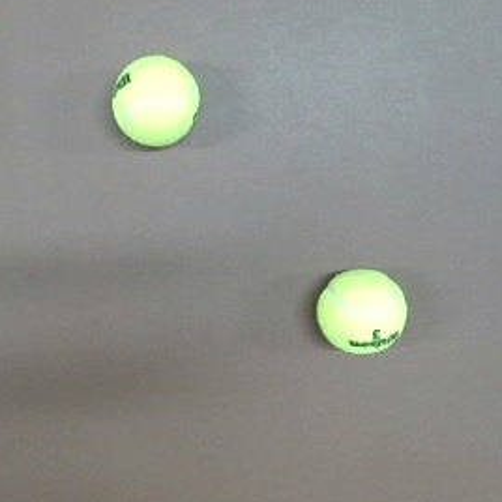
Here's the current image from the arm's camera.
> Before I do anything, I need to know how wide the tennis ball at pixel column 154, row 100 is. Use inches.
2.5 inches.
